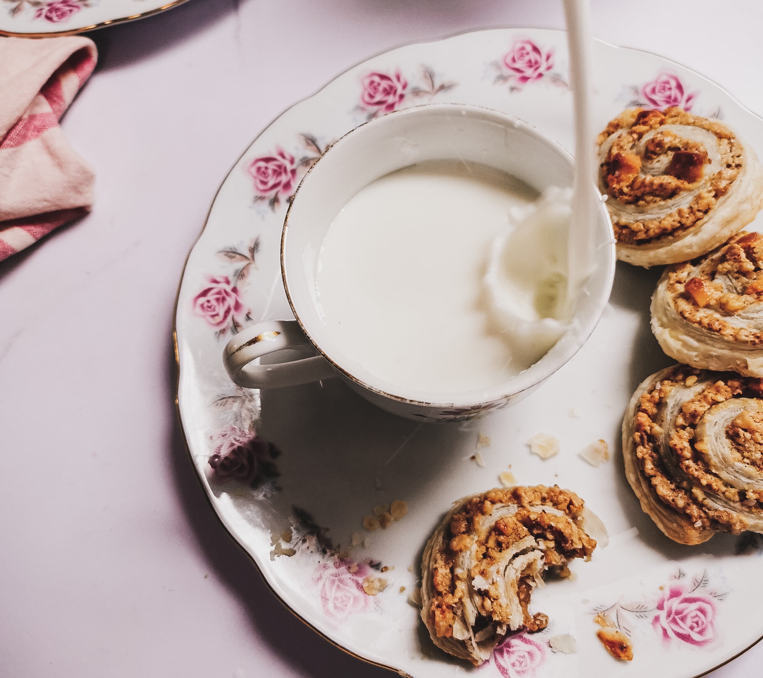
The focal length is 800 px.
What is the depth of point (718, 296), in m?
0.243
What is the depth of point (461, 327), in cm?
22.4
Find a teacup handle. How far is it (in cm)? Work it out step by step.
Pixel: (272, 344)
Edge pixels: (223, 351), (332, 368)
Apparent span = √((332 - 223)² + (368 - 351)²) = 110 px
Actual span ≈ 3.0 cm
Depth = focal length · actual span / apparent span = 800 · 3.0 / 110 = 21.8 cm
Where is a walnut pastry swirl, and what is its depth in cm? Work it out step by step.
Pixel: (497, 564)
Edge pixels: (432, 639), (566, 489)
Apparent span = √((566 - 432)² + (639 - 489)²) = 201 px
Actual span ≈ 5.9 cm
Depth = focal length · actual span / apparent span = 800 · 5.9 / 201 = 23.5 cm
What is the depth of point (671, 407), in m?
0.242
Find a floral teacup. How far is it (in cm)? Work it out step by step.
Pixel: (336, 192)
Edge pixels: (239, 384), (547, 137)
Apparent span = √((547 - 239)² + (384 - 137)²) = 395 px
Actual span ≈ 11.1 cm
Depth = focal length · actual span / apparent span = 800 · 11.1 / 395 = 22.5 cm
